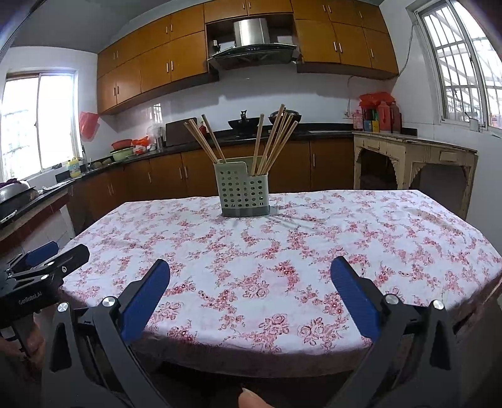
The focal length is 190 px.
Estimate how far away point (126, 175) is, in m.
1.767
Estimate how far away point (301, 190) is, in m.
1.658
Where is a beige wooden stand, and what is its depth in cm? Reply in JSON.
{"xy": [408, 155], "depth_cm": 69.5}
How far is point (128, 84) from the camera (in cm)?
157.2
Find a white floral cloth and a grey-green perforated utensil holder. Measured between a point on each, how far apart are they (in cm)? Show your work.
White floral cloth: pixel (251, 302), depth ≈ 24.0 cm
Grey-green perforated utensil holder: pixel (243, 193), depth ≈ 47.3 cm
Difference in the image plane ≈ 16.1 cm
Depth difference = 47.3 − 24.0 = 23.3 cm
Distance = √(difference in the image plane² + depth difference²) = √(16.1² + 23.3²) = 28.3 cm
